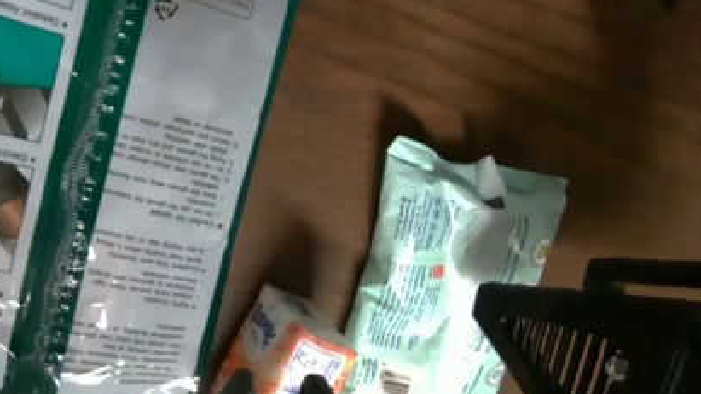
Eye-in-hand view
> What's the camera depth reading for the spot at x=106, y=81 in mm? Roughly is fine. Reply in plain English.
188 mm.
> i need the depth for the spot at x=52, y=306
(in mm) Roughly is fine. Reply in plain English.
Maybe 190 mm.
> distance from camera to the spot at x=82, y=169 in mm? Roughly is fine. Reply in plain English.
188 mm from the camera.
